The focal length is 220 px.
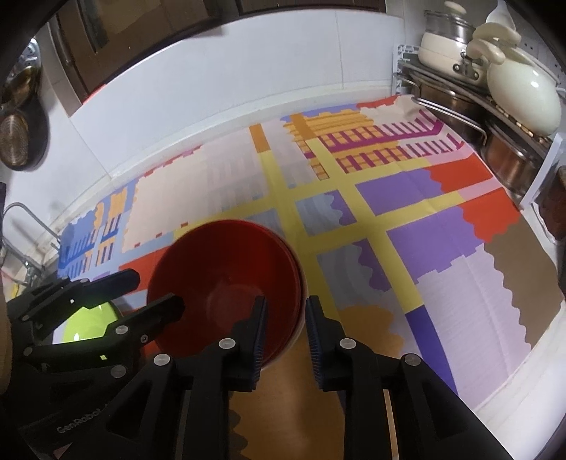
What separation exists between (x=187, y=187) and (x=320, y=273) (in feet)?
0.877

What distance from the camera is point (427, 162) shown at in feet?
0.909

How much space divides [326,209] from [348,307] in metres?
0.121

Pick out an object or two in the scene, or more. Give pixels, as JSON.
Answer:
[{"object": "pan", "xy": [16, 138]}]

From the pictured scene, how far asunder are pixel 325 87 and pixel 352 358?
0.481 metres

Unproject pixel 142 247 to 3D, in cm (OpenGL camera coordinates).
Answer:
(-22.3, -0.6, -28.4)

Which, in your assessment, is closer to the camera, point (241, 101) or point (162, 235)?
point (162, 235)

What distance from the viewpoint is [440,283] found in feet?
0.601

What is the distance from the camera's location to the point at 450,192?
0.240 metres

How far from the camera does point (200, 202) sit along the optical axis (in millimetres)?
308

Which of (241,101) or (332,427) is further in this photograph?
(241,101)

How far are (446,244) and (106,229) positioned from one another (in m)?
0.575

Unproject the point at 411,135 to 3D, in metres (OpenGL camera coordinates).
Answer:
(0.234, 0.202, -0.321)

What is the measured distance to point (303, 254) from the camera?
0.232m

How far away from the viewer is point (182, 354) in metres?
0.132

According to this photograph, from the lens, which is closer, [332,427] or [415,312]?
[332,427]

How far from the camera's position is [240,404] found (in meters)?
0.158

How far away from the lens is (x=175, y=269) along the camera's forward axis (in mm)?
164
